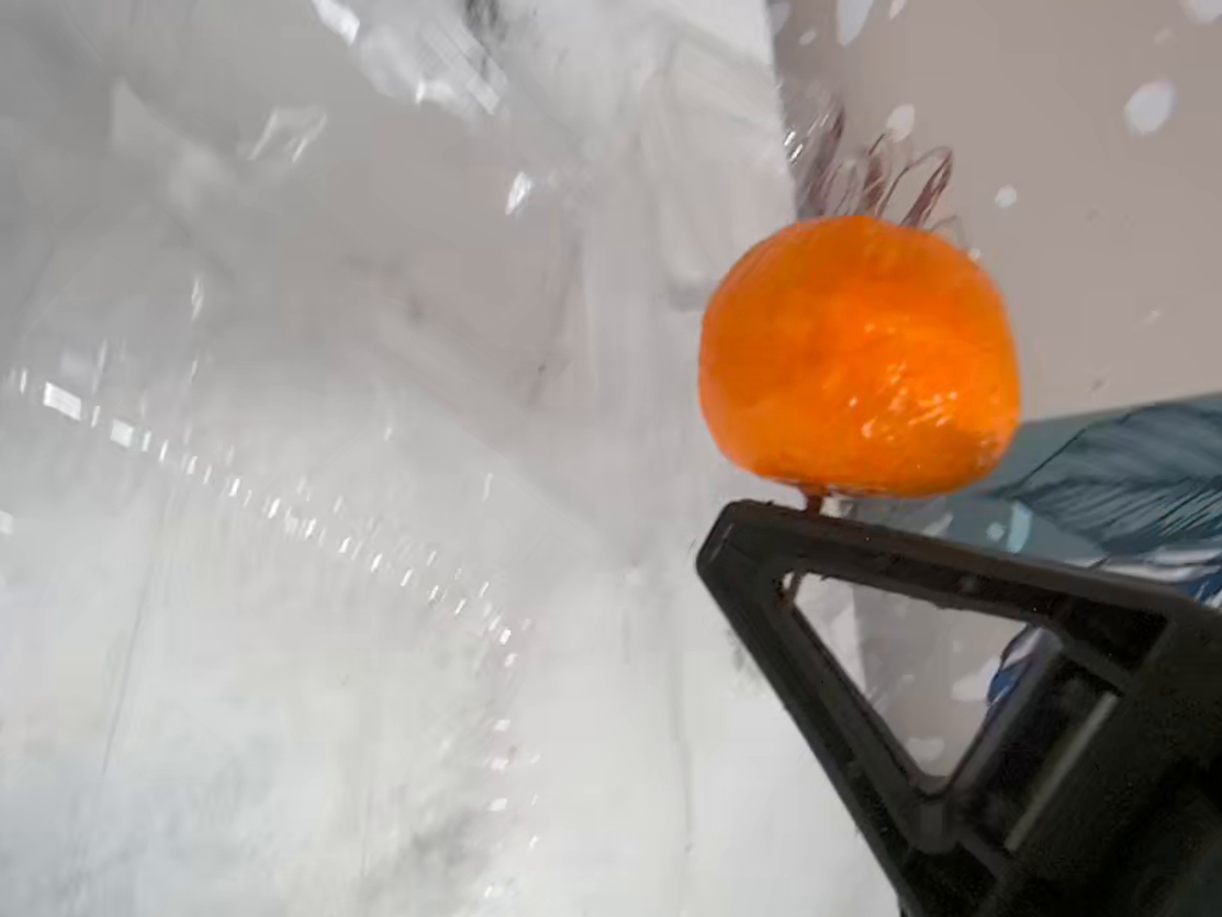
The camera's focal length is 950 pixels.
[INFO] the larger orange at x=858, y=380 breadth: 5cm
